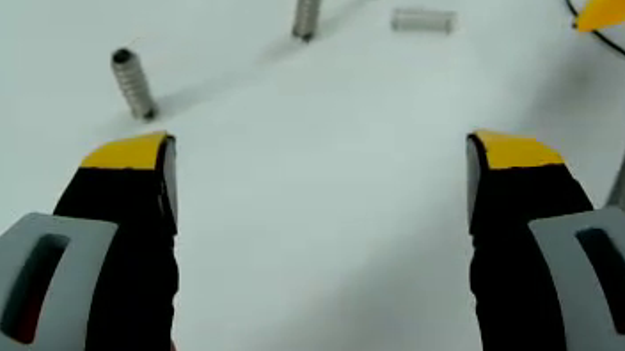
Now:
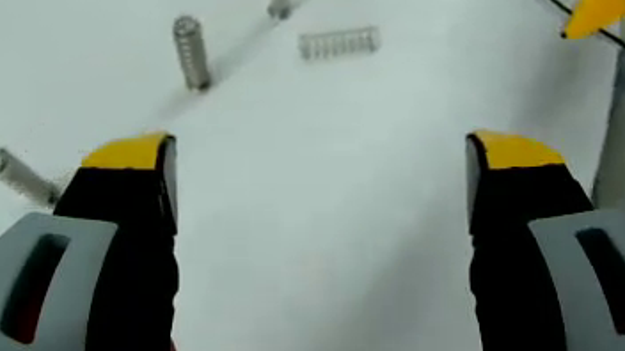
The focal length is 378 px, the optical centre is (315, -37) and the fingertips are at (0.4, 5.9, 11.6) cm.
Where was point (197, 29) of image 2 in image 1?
out of view
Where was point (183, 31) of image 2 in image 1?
out of view
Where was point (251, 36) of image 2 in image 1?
[350, 5]
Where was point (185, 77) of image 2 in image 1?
[294, 25]
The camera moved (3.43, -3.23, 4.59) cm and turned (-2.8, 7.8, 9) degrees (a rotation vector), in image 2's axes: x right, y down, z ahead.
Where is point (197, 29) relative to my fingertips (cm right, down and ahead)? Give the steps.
Match in image 1: out of view, so can't triangulate
Depth by eye ≈ 18.8 cm
Right of the camera ≈ -6.1 cm
Down from the camera ≈ 3.5 cm
Offset = (right, down, depth) - fingertips = (-6.1, 3.5, 18.8) - (0.4, 5.9, 11.6) = (-6.5, -2.4, 7.2) cm
Is that point where the fingertips would close? no
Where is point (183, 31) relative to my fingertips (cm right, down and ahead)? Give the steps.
Match in image 1: out of view, so can't triangulate
Depth by eye ≈ 18.3 cm
Right of the camera ≈ -6.7 cm
Down from the camera ≈ 3.5 cm
Offset = (right, down, depth) - fingertips = (-6.7, 3.5, 18.3) - (0.4, 5.9, 11.6) = (-7.1, -2.4, 6.7) cm
Is that point where the fingertips would close? no
